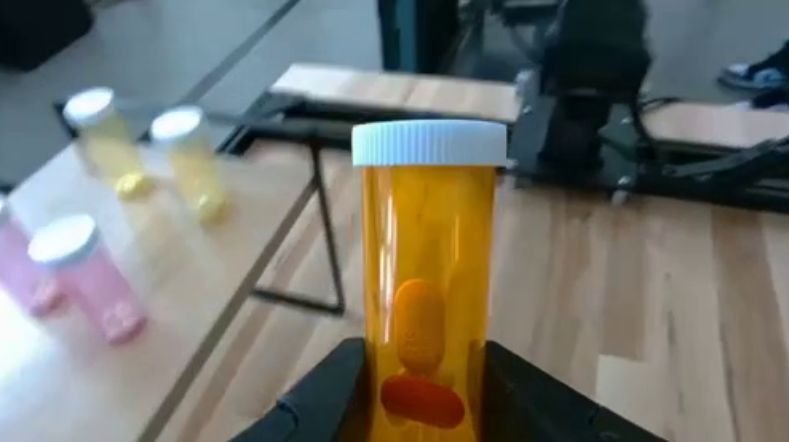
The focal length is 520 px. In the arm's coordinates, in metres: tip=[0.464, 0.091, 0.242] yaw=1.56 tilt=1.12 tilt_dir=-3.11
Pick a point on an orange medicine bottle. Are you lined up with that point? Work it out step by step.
Orange medicine bottle: pixel (424, 295)
Where the gripper would land if lowered straight down: (430, 365)
Gap right in the image ≈ 0.000 m
Gap up in the image ≈ -0.003 m
Image right, in the arm's axes = (cos(yaw), sin(yaw)) = (cos(1.56), sin(1.56)) = (0.011, 1.000)
Image up, in the arm's axes = (-sin(yaw), cos(yaw)) = (-1.000, 0.011)
Move = gap right × image right + gap up × image up = 0.000 × (0.011, 1.000) + (-0.003) × (-1.000, 0.011) = (0.003, 0.000) m
Target = tip + move = (0.464, 0.091) + (0.003, 0.000) = (0.467, 0.091) m
Length of the move = √(0.003² + 0.000²) = 0.003 m
Lined up (within 0.02 m)? 0.003 < 0.02, so yes
